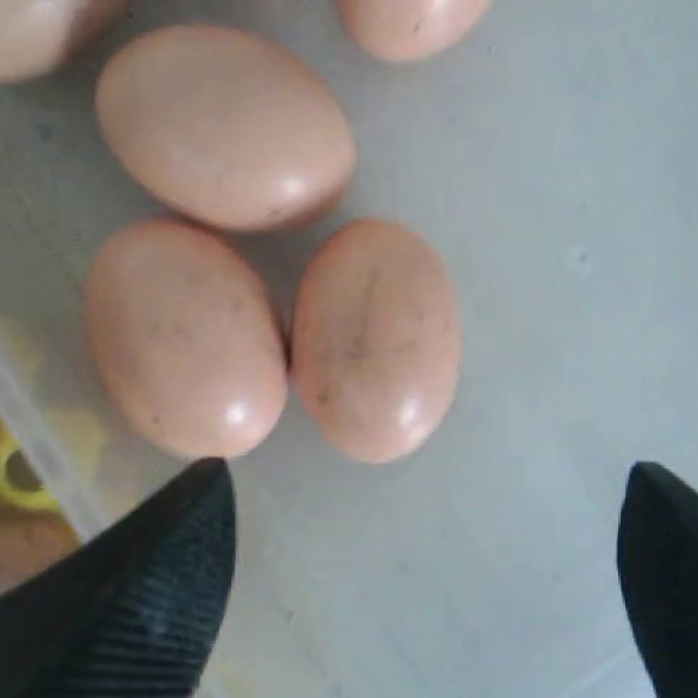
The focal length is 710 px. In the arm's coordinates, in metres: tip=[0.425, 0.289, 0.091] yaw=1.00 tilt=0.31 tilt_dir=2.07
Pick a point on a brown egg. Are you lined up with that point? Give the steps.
Brown egg: pixel (215, 117)
Going straight down, the gripper lands at: (404, 444)
Gap right in the image ≈ -0.040 m
Gap up in the image ≈ 0.070 m
Image right, in the arm's axes = (cos(yaw), sin(yaw)) = (cos(1.00), sin(1.00)) = (0.540, 0.841)
Image up, in the arm's axes = (-sin(yaw), cos(yaw)) = (-0.841, 0.540)
Move = gap right * image right + gap up * image up = -0.040 * (0.540, 0.841) + 0.070 * (-0.841, 0.540) = (-0.080, 0.004) m
Goal = tip + move = (0.425, 0.289) + (-0.080, 0.004) = (0.345, 0.293) m
Length of the move = sqrt((-0.080)^2 + 0.004^2) = 0.080 m
Lined up (within 0.02 m)? 0.080 >= 0.02, so no
